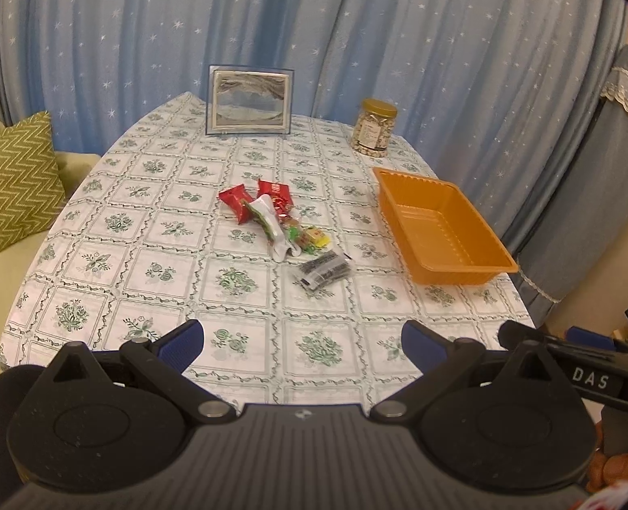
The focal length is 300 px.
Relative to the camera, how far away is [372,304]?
1.315ft

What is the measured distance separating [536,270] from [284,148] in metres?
1.310

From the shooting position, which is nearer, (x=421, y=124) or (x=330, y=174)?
(x=330, y=174)

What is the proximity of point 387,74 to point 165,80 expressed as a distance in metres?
0.743

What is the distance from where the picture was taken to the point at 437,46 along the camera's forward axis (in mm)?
815

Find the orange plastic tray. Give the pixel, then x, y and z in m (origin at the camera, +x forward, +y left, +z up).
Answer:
(444, 272), at (0.393, -0.182, -0.024)

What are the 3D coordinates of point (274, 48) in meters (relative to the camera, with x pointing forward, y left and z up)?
(0.809, 0.121, 0.668)

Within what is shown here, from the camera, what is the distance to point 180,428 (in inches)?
1.99

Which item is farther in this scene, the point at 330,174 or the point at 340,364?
the point at 330,174

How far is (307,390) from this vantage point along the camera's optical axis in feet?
0.967

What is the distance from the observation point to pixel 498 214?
1.337 meters

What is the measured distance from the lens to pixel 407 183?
0.590 meters

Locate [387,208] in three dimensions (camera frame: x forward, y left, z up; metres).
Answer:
(0.534, -0.134, 0.083)

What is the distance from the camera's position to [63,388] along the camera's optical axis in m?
0.052

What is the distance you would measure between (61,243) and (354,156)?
67.2 centimetres

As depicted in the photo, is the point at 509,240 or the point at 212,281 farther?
the point at 509,240

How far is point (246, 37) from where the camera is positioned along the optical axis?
0.751 metres

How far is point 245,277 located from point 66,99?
112.3 cm
